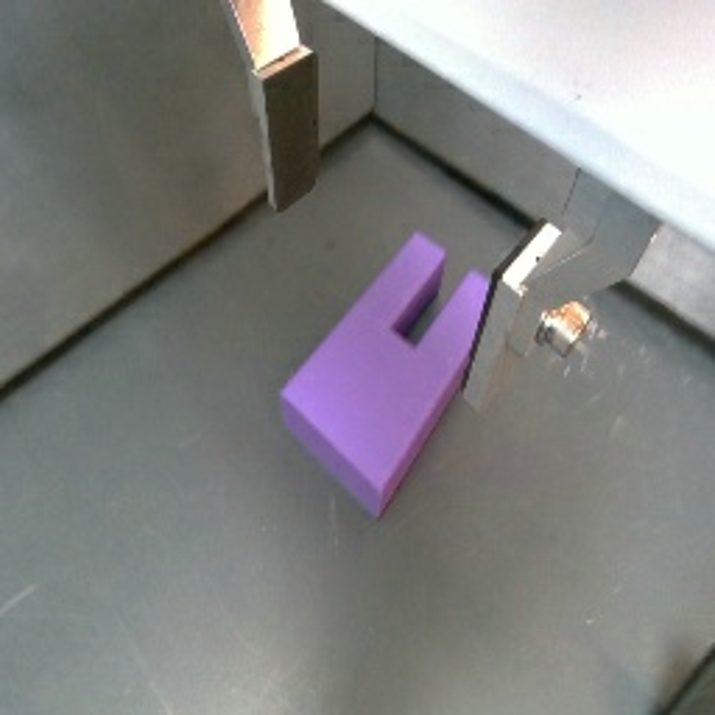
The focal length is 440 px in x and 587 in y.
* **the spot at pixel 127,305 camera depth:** 22.4 cm.
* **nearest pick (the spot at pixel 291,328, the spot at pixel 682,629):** The spot at pixel 682,629.
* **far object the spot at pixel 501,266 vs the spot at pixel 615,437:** The spot at pixel 615,437.
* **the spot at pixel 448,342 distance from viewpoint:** 19.3 cm.
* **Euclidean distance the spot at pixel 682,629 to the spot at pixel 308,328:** 17.8 cm.
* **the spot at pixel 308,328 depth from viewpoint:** 22.1 cm.
